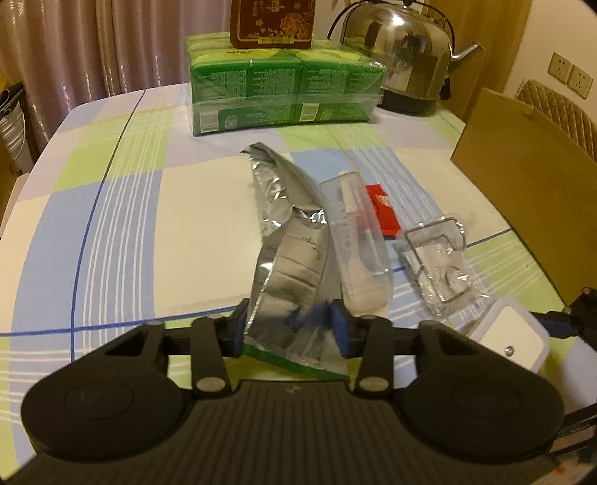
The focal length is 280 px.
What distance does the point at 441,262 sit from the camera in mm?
208

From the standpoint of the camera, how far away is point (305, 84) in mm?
314

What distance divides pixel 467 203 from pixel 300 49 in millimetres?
308

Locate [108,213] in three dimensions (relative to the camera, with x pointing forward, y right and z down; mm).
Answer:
(225, -179, -24)

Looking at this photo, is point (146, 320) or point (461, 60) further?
point (461, 60)

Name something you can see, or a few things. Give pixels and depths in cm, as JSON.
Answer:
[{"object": "silver foil bag", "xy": [287, 238], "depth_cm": 14.6}]

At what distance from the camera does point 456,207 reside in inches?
11.62

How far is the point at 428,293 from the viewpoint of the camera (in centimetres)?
19.9

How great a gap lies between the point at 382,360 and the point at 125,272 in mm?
199

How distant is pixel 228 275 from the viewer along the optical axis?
20.4cm

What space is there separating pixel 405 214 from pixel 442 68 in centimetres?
37.7

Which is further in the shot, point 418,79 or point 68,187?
point 418,79

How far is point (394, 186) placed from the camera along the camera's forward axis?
299mm

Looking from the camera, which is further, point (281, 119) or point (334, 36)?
point (334, 36)

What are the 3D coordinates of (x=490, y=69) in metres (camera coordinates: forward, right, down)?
(0.615, 0.647, -0.555)

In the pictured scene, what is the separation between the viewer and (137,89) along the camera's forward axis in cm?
102.5

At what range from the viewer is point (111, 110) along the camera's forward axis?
361 millimetres

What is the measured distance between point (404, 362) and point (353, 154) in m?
0.249
